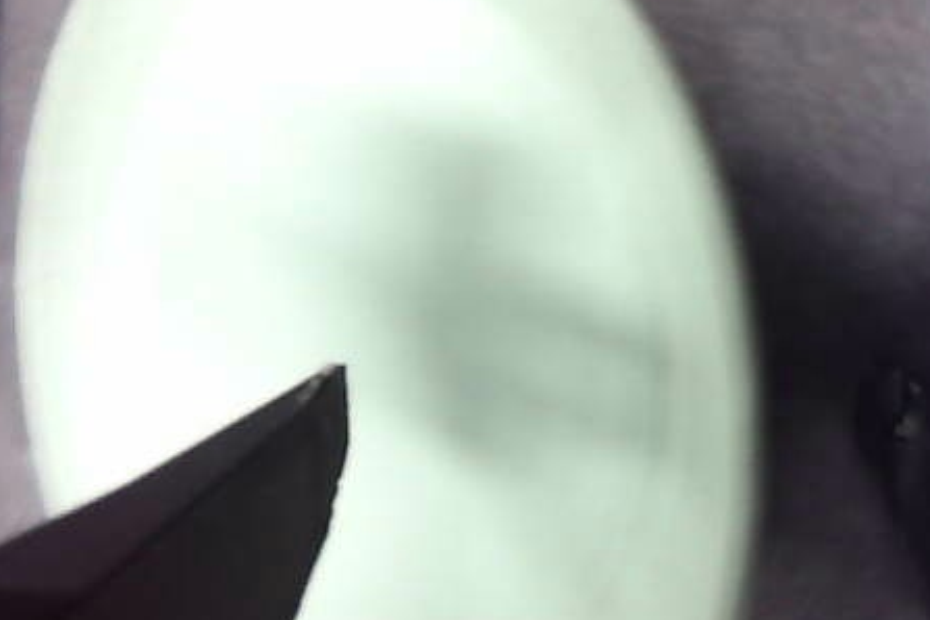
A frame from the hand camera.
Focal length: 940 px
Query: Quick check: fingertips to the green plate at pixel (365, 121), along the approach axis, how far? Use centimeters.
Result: Approximately 6.9 centimetres.
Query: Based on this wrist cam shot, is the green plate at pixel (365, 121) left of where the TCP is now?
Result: Yes.
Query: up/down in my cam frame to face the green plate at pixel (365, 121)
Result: Up.
